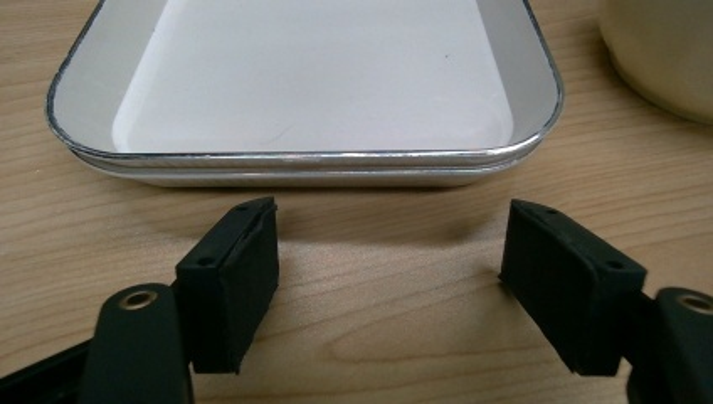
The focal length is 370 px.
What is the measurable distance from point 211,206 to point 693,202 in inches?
6.21

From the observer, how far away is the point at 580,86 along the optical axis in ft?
0.487

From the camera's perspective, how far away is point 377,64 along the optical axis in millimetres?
144

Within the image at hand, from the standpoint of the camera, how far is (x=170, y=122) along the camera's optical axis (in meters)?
0.129

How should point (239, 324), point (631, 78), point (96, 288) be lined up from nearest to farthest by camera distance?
point (239, 324) → point (96, 288) → point (631, 78)

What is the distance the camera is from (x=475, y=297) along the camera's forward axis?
102 millimetres

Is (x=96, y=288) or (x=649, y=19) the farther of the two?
(x=649, y=19)

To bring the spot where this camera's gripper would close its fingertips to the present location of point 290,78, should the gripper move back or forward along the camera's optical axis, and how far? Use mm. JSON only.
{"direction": "forward", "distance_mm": 26}

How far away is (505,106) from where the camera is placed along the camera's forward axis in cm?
13.3

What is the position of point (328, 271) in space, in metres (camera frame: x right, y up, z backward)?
(-0.008, -0.020, -0.106)

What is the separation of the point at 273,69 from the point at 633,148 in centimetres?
13.7

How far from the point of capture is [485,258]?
109 millimetres

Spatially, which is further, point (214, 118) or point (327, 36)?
point (327, 36)

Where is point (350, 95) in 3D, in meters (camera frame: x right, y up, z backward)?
(-0.002, 0.040, -0.135)

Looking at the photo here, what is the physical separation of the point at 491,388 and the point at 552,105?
8.0 centimetres

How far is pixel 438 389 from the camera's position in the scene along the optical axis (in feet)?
0.296

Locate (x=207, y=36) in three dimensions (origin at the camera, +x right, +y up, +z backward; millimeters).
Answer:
(-62, 69, -151)

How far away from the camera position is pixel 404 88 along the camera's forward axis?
0.451 feet

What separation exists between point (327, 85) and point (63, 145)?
0.096 m

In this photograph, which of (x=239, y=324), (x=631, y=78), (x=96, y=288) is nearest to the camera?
(x=239, y=324)

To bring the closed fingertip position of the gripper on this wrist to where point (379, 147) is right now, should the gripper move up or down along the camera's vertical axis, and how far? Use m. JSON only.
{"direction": "up", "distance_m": 0.026}

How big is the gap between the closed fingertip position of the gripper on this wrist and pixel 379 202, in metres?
0.009

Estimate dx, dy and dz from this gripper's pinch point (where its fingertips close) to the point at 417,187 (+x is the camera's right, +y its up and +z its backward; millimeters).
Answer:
(11, 12, -7)

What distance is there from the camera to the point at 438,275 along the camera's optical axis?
10.5 centimetres

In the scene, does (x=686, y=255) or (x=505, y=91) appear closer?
(x=686, y=255)

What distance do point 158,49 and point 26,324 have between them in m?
0.107

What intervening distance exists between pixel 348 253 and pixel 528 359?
0.182 feet
